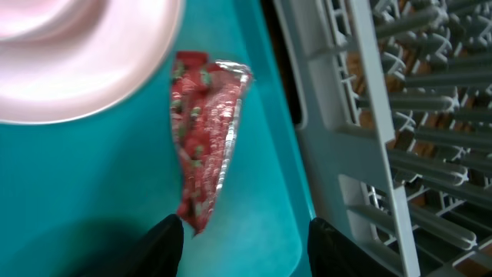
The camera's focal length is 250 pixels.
> What about the teal tray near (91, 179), within 350 mm of the jaw tips? Return a boolean.
true
> How much farther forward along the tool axis is the wrapper than the fingertips? Report lengths in mm.
104
> wrist camera: gripper needs up or down to point at the wrapper?
up
